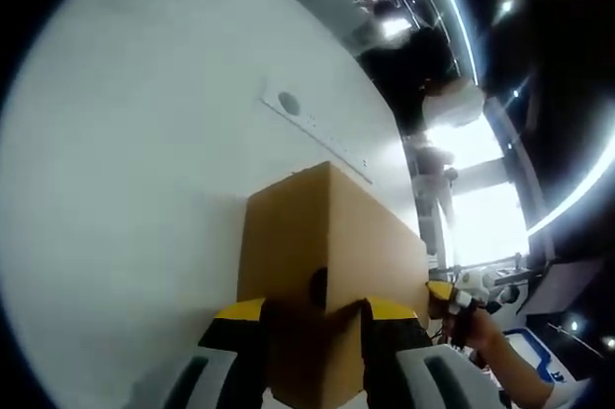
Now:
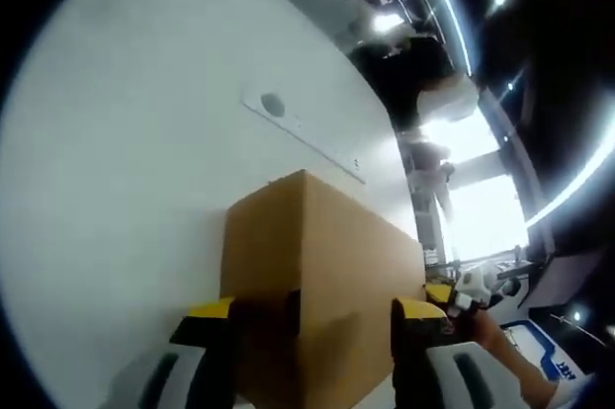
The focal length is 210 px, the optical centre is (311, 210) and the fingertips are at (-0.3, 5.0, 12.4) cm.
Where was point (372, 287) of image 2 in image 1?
[384, 281]
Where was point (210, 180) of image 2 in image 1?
[230, 171]
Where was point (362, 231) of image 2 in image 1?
[378, 226]
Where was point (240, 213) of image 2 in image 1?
[263, 203]
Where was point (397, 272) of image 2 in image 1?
[405, 268]
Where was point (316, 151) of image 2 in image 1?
[329, 150]
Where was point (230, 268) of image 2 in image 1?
[251, 260]
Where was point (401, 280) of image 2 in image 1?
[408, 276]
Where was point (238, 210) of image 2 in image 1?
[260, 199]
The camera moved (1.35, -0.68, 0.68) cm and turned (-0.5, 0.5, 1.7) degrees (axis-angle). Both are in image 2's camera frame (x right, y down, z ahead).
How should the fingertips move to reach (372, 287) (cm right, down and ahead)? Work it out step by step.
Same point in image 1: (384, 281)
Lens distortion: too large to triangulate
Estimated depth: about 14.1 cm
Right of the camera: about 4.4 cm
Down from the camera: about 5.6 cm
From the fingertips = (right, down, depth) - fingertips = (4.4, 5.6, 14.1) - (-0.3, 5.0, 12.4) = (4.7, 0.6, 1.7) cm
If I closed now, would that point be between the fingertips? no
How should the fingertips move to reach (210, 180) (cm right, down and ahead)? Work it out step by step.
Same point in image 1: (230, 171)
Lens distortion: too large to triangulate
Estimated depth: about 16.5 cm
Right of the camera: about -8.7 cm
Down from the camera: about -2.6 cm
From the fingertips = (right, down, depth) - fingertips = (-8.7, -2.6, 16.5) - (-0.3, 5.0, 12.4) = (-8.4, -7.6, 4.1) cm
If I closed now, would that point be between the fingertips? no
